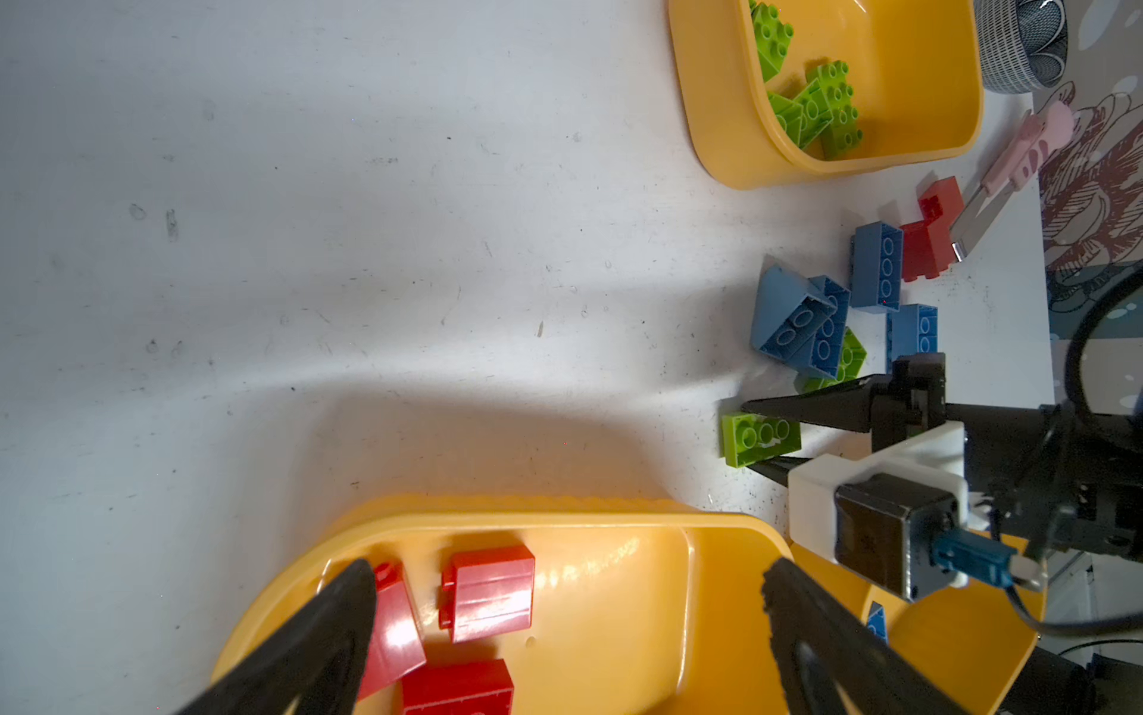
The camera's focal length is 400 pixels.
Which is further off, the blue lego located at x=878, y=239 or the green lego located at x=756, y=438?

The blue lego

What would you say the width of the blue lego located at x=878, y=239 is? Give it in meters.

0.043 m

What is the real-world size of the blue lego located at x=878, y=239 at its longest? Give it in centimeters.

6.7 cm

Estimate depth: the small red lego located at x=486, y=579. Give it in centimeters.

18.7 cm

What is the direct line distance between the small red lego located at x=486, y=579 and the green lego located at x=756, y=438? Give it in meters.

0.187 m

